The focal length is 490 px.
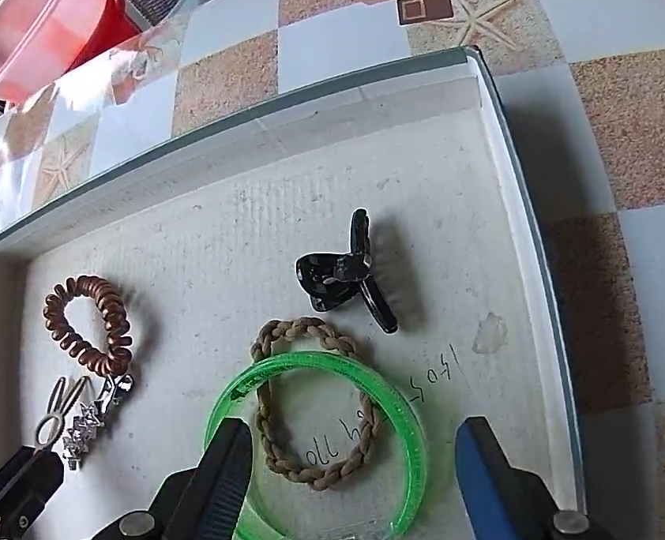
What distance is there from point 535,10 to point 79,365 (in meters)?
0.269

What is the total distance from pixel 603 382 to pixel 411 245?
8.0 cm

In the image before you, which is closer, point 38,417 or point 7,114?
point 38,417

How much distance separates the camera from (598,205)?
0.149m

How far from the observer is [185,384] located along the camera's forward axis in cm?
18.6

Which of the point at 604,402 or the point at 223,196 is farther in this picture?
the point at 223,196

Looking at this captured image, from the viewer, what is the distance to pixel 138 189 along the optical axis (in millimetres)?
208

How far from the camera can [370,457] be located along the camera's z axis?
14.9 cm

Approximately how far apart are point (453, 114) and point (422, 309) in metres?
0.077

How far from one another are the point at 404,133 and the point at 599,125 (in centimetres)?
7.5

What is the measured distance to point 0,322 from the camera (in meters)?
0.242

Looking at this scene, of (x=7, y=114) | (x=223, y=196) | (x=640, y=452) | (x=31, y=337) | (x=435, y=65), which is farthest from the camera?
(x=7, y=114)

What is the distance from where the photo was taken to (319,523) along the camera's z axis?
15.2cm

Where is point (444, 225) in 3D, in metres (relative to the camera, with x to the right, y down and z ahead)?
(0.039, -0.016, 0.166)

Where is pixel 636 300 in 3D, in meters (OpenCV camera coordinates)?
(0.099, 0.008, 0.137)

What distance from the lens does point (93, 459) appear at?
197mm

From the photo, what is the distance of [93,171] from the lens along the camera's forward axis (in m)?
0.254

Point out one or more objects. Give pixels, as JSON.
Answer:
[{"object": "green bangle", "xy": [325, 457]}]
